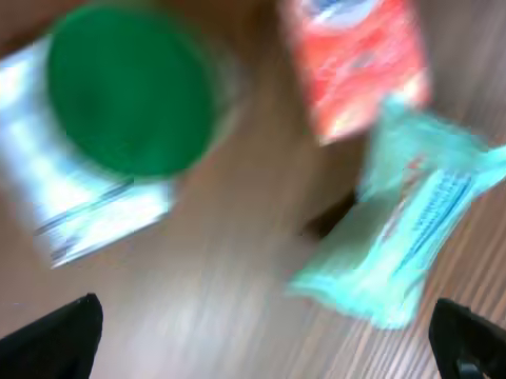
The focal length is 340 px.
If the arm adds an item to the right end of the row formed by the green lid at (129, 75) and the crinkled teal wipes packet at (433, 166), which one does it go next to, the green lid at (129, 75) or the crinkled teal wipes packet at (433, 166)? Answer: The crinkled teal wipes packet.
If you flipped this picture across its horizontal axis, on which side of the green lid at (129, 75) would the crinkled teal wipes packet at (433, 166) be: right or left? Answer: Right.
